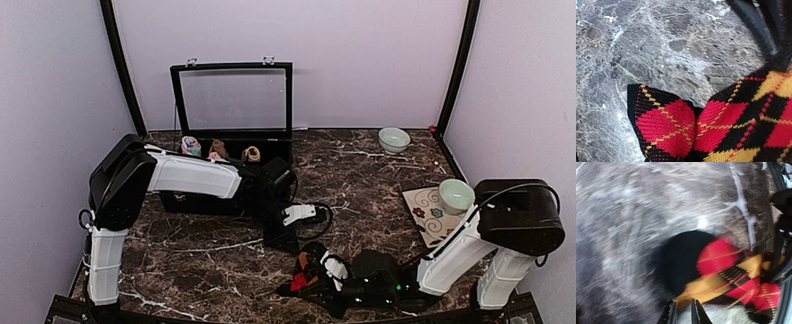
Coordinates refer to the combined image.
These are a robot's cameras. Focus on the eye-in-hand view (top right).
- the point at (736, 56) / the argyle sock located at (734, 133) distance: 6.7 centimeters.
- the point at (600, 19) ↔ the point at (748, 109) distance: 22.5 centimeters.
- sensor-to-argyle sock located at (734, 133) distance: 10.3 centimeters.
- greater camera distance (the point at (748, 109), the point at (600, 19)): The point at (600, 19).
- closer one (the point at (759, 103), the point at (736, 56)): The point at (759, 103).
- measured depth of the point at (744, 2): 10.7 centimeters.
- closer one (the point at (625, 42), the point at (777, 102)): The point at (777, 102).
